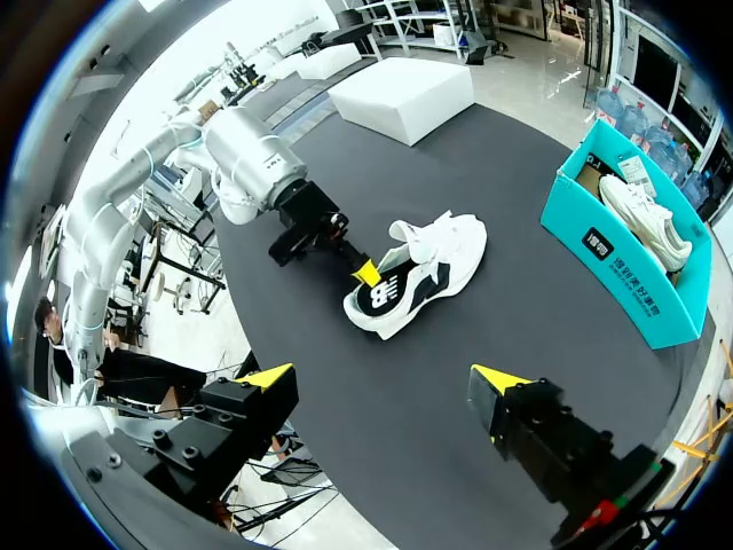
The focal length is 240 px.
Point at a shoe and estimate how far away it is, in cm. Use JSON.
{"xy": [436, 262], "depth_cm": 39.1}
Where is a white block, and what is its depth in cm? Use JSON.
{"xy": [401, 97], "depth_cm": 46.4}
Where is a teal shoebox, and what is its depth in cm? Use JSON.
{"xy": [570, 218], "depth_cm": 31.8}
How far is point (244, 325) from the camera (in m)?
0.573
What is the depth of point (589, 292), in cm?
33.7
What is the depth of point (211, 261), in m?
1.703
